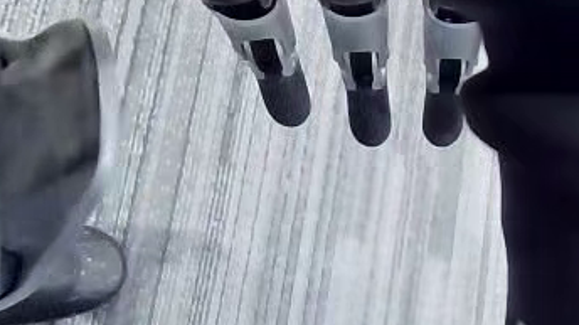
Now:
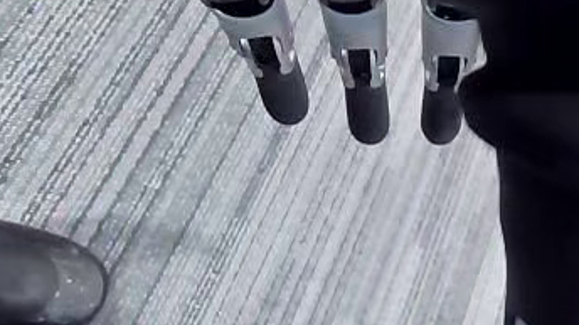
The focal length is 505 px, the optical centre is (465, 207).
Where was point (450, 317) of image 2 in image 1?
[444, 218]
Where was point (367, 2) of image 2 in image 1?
on the gripper
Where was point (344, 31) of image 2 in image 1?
on the gripper
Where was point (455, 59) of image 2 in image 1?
on the gripper
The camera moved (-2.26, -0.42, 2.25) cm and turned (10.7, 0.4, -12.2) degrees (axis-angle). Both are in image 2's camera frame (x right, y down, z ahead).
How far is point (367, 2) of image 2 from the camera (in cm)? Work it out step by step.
Same point in image 1: it moves with the camera, so can't triangulate
Depth ~ 11.9 cm
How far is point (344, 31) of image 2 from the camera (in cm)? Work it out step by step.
Same point in image 1: it moves with the camera, so can't triangulate
Depth ~ 13.4 cm
